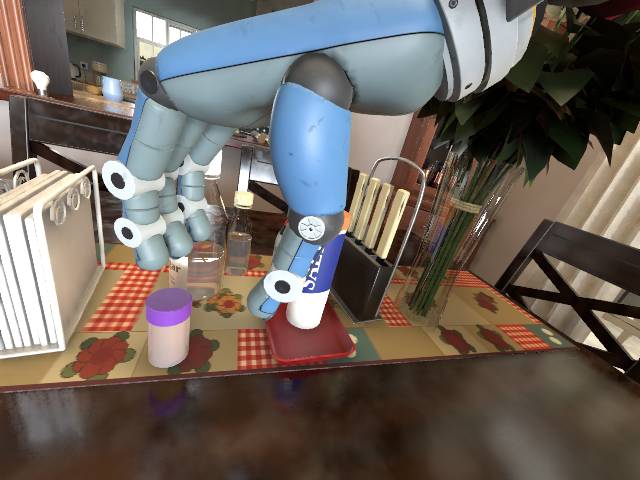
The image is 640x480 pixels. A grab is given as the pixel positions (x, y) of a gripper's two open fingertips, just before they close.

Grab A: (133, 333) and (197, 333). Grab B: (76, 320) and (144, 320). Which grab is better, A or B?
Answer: A

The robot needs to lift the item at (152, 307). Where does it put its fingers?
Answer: [[132, 328], [201, 319]]

